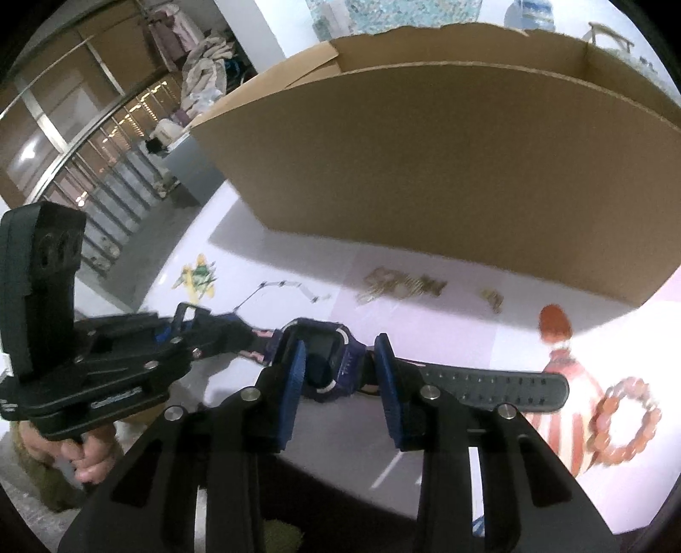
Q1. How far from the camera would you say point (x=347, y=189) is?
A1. 124 mm

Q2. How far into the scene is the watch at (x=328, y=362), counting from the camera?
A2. 118 mm

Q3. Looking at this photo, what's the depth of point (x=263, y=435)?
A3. 64 mm

